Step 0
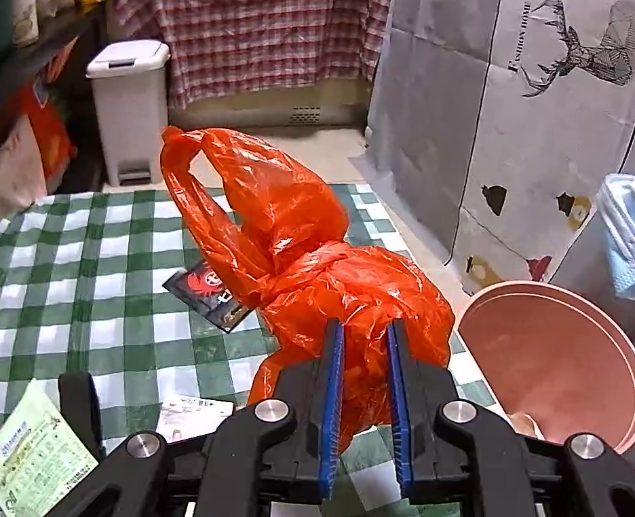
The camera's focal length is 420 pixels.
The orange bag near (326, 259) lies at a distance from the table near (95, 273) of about 33 centimeters.
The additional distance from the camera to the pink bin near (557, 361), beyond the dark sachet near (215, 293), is 12 centimeters.
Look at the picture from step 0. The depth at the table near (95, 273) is 38 centimeters.
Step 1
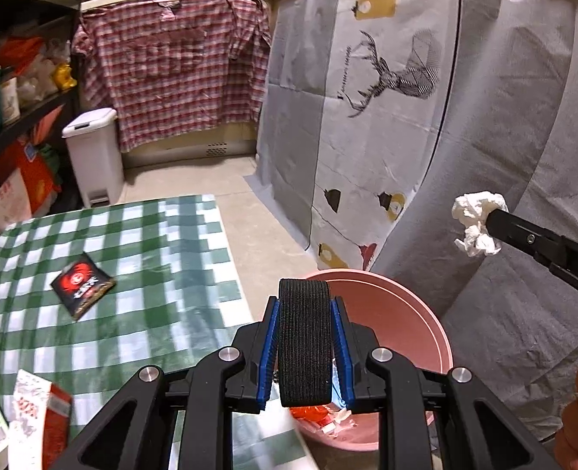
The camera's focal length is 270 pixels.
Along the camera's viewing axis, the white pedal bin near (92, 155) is 73 centimeters out.
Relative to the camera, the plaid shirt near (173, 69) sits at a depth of 84 centimeters.
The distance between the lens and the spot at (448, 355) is 27 centimeters.
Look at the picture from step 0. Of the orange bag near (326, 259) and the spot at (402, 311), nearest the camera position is the spot at (402, 311).
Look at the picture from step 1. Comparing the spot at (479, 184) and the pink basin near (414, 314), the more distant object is the pink basin near (414, 314).
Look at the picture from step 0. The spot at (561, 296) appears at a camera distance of 46 centimeters.
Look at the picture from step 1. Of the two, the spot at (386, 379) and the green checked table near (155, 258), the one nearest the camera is the spot at (386, 379).
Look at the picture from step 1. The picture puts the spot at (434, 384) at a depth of 6 centimeters.
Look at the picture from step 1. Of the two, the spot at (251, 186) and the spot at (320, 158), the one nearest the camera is the spot at (320, 158).
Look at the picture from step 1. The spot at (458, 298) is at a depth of 34 centimeters.
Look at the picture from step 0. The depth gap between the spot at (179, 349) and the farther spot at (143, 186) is 73 centimeters.
